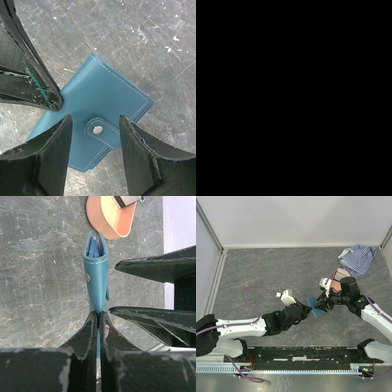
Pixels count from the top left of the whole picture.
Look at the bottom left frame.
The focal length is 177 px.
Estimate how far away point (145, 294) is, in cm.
51.9
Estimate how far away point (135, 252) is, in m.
0.478
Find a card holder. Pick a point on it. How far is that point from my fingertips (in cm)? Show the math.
Where the fingertips would meet: pixel (98, 316), depth ≈ 14.9 cm
Card holder: pixel (96, 273), depth ≈ 12.4 cm
Forward = object depth − fingertip depth = 12.4 − 14.9 = -2.5 cm
Right of the fingertips ≈ -0.1 cm
Down from the fingertips ≈ -3.3 cm
Total distance = √(forward² + right² + down²) = √((-2.5)² + (-0.1)² + (-3.3)²) = 4.1 cm
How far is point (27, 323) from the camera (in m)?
0.245
